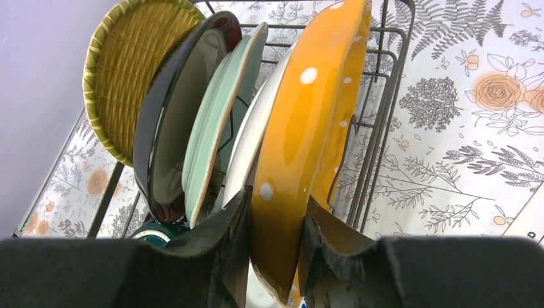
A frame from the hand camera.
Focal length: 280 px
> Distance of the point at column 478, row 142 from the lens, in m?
Measured from the camera, the point at column 478, row 142 is 0.271 m away.
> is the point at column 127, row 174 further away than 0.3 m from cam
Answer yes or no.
yes
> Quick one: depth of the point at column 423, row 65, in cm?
Measured from the camera, the point at column 423, row 65 is 31.0 cm away.
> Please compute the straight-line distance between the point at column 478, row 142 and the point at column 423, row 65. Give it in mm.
Measured point to point, the point at column 478, row 142 and the point at column 423, row 65 are 103 mm apart.
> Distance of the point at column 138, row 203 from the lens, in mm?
In camera coordinates, the point at column 138, row 203 has a depth of 416 mm.
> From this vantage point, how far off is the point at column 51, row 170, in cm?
The point at column 51, row 170 lies at roughly 53.6 cm from the camera.
